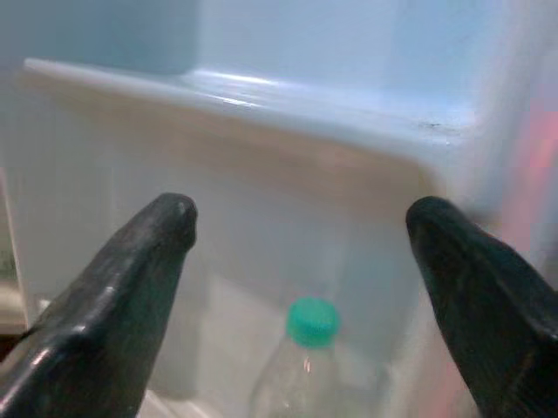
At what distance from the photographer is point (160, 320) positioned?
0.248 feet

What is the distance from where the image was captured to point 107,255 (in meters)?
0.068

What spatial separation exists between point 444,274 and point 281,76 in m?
0.158

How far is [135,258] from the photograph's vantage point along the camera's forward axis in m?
0.067

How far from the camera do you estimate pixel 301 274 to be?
23.1cm

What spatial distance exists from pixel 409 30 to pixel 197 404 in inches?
13.10

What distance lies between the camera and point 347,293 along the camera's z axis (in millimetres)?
212

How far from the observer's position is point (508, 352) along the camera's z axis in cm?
6.2

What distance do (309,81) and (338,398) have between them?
0.200 meters

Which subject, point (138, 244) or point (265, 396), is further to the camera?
point (265, 396)

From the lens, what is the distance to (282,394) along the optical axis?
256 millimetres

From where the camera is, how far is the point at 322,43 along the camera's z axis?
188mm

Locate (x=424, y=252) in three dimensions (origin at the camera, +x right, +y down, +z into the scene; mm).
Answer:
(38, 12, 91)

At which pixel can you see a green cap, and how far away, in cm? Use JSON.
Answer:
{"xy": [313, 321], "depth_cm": 20.9}

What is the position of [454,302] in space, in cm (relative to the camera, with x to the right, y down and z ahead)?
(4.0, 2.2, 7.8)

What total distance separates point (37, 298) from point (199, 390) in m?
0.177

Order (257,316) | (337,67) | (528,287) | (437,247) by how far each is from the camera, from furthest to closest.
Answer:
(257,316), (337,67), (437,247), (528,287)

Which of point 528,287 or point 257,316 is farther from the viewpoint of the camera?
point 257,316
